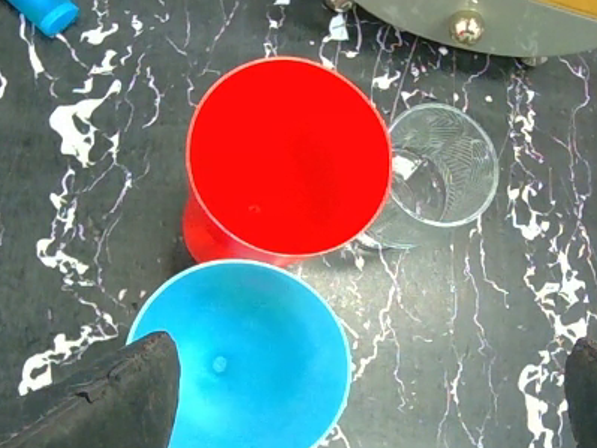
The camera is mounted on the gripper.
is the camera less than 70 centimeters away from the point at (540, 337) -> Yes.
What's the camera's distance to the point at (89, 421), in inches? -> Approximately 4.2 inches.
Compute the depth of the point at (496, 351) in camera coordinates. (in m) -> Around 0.441 meters.
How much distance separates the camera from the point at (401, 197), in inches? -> Roughly 16.9 inches.
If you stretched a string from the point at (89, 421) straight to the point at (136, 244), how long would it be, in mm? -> Approximately 313 millimeters.
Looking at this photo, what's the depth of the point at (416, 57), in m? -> The point at (416, 57) sits about 0.474 meters away.
